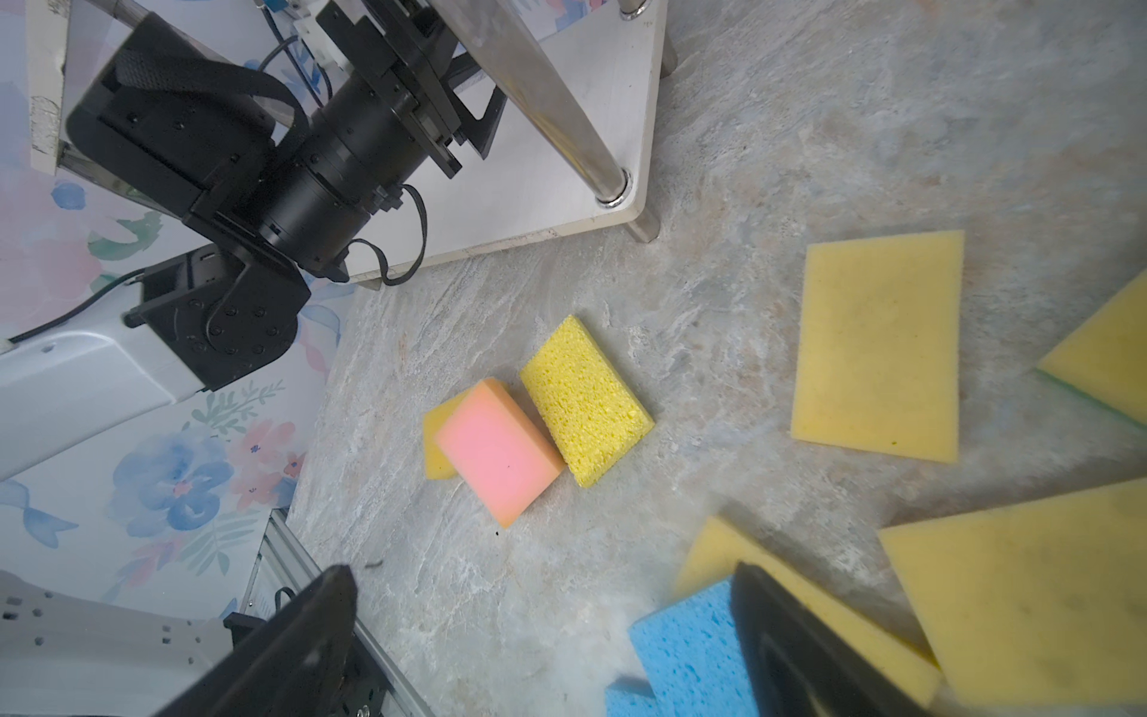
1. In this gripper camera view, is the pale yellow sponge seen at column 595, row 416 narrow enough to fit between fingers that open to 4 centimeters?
nope
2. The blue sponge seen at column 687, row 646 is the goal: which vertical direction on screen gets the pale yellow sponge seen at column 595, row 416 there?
down
